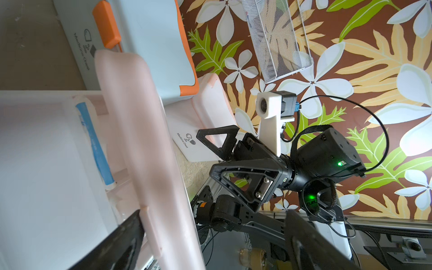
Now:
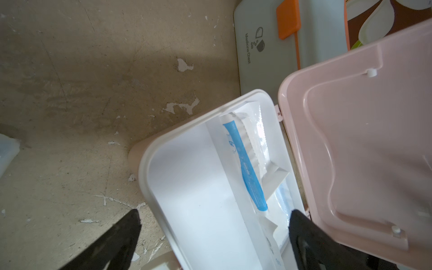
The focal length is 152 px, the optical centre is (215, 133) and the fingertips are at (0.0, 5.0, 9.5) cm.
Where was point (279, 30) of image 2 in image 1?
[101, 37]
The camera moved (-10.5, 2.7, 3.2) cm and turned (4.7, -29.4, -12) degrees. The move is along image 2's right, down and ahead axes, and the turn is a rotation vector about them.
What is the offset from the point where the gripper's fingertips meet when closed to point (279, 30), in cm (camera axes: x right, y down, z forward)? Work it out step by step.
Match in image 1: (101, 37)
Lens distortion: small
Without the rotation = (101, 37) rotated by (-4.7, 29.4, 12) degrees = (212, 58)
Shift in x = 212 − 279 = -67 px
Pixels from centre = 212 − 215 = -3 px
Depth = (focal length × move right − pixels from centre × move ahead) ÷ shift = (152 × (-10.5) − (-3) × 3.2) ÷ (-67) = (-1596 − (-9.6)) ÷ (-67) = -1586.4 ÷ (-67) = 23.7 cm
Right of the camera ≈ 10.0 cm
Down from the camera ≈ -15.1 cm
From the fingertips = (right, down, depth) − fingertips = (10.0, -15.1, 23.7) − (0.0, 5.0, 9.5) = (10.0, -20.1, 14.2) cm
Between the fingers? no
